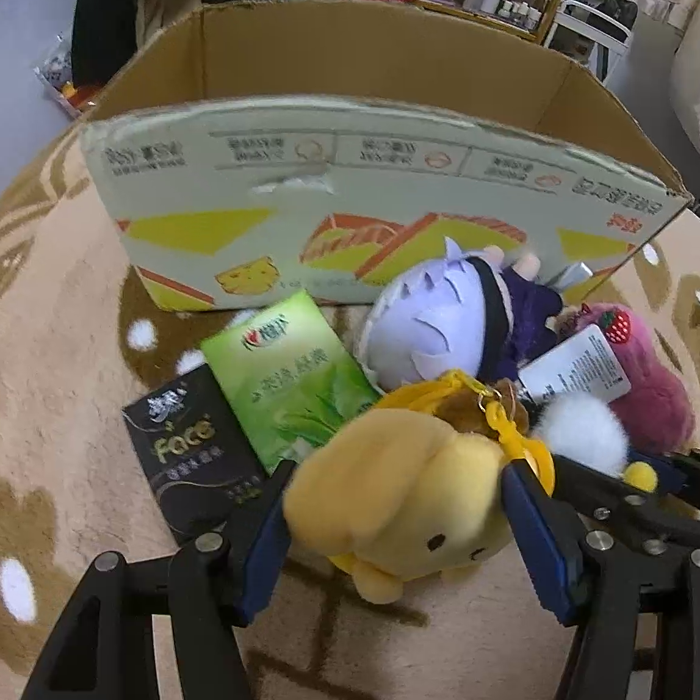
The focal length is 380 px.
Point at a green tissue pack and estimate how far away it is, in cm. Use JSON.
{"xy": [293, 373], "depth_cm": 14.0}
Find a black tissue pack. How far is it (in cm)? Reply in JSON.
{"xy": [188, 453], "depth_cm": 12.7}
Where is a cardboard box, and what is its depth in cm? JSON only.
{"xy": [360, 178], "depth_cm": 10.7}
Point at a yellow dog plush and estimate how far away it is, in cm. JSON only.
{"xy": [409, 495], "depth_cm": 9.2}
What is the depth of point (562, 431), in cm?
14.2
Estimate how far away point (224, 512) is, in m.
0.122
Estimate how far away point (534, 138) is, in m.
0.096
